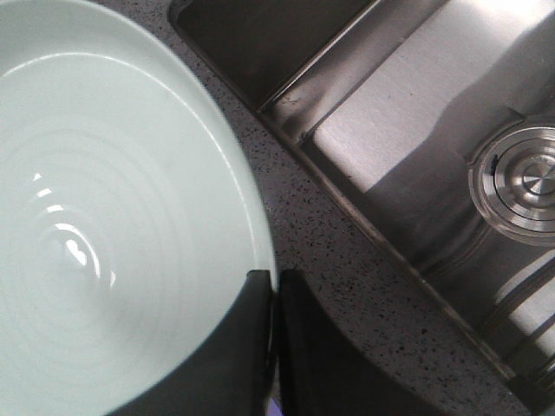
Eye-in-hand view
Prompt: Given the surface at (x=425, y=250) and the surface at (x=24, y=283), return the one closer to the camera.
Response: The surface at (x=24, y=283).

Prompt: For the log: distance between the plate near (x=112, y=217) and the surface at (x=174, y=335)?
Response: About 4 cm, straight-line.

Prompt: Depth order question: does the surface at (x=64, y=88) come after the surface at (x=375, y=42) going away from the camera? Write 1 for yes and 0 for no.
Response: 0

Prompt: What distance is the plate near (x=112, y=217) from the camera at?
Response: It's roughly 14 cm from the lens.

